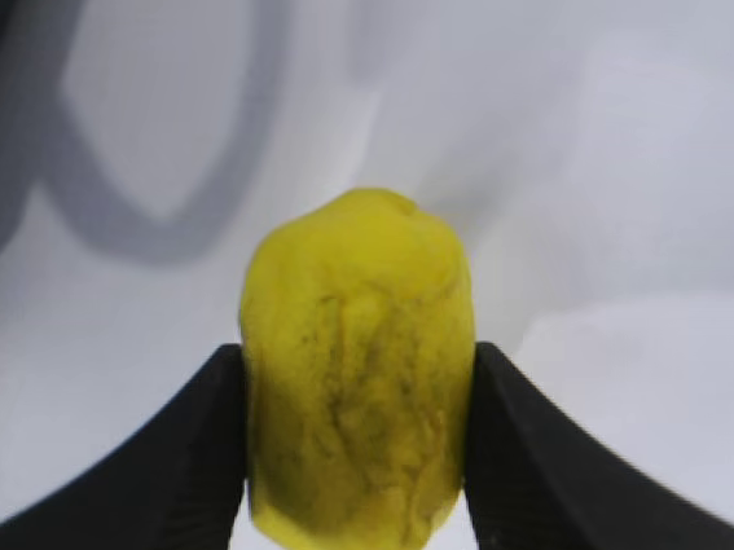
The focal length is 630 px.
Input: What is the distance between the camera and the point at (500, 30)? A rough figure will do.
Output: 0.14 m
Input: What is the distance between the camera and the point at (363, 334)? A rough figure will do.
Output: 0.10 m
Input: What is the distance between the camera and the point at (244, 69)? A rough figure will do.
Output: 0.16 m
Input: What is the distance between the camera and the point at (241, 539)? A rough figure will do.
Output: 0.19 m
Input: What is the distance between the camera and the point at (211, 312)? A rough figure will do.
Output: 0.18 m
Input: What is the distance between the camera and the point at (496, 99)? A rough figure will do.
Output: 0.15 m
